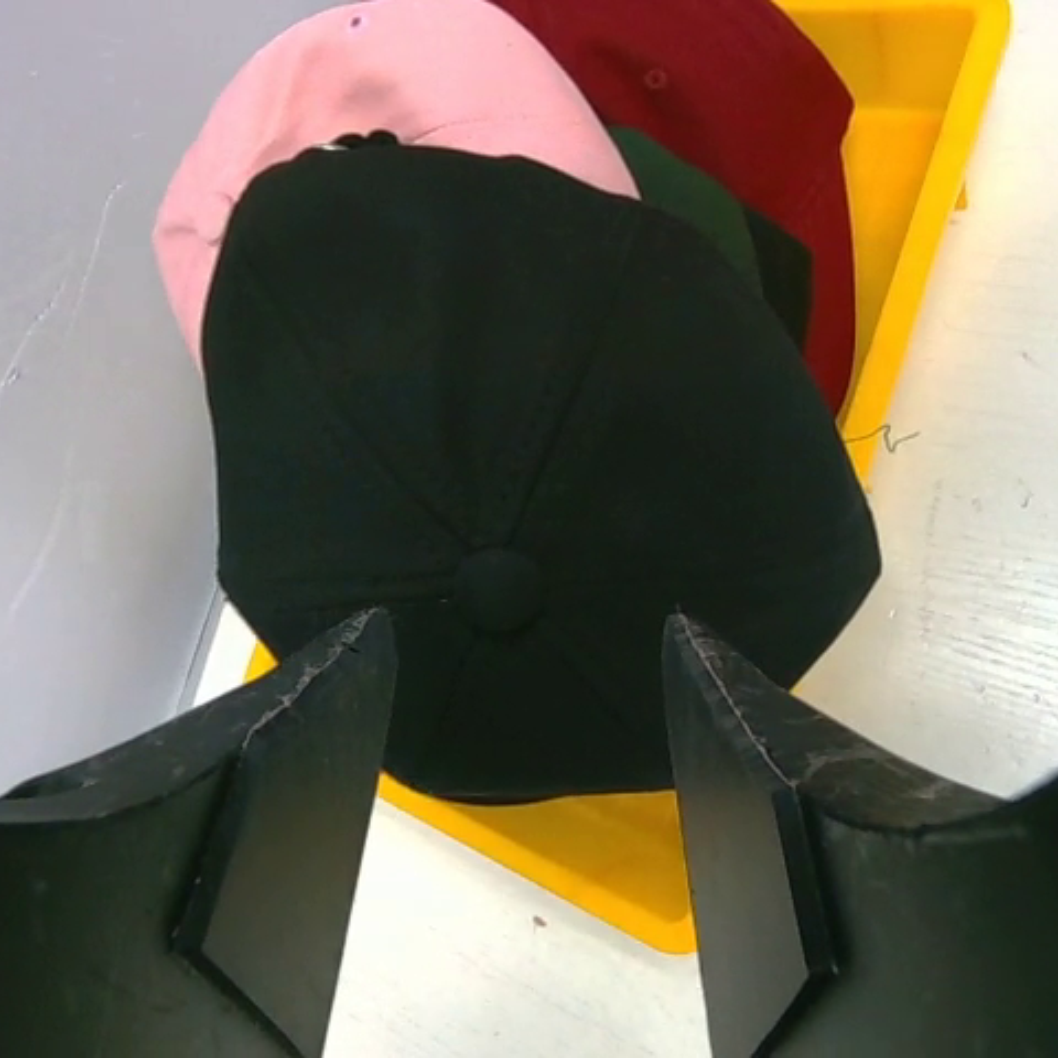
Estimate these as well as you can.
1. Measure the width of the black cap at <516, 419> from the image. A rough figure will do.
The black cap at <516, 419>: about 14 centimeters.
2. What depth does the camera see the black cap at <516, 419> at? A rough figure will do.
Approximately 17 centimeters.
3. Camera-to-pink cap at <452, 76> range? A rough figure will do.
It's roughly 24 centimeters from the lens.
